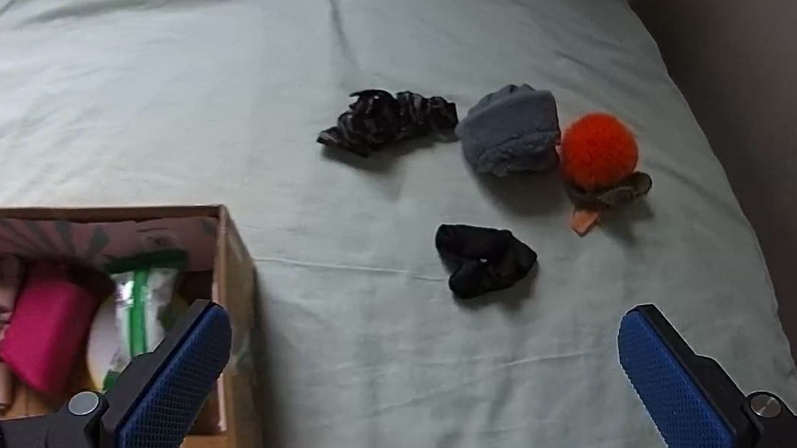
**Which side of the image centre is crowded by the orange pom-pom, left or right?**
right

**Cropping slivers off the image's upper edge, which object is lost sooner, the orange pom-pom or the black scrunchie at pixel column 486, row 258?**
the orange pom-pom

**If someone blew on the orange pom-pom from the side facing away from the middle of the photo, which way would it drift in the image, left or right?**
left

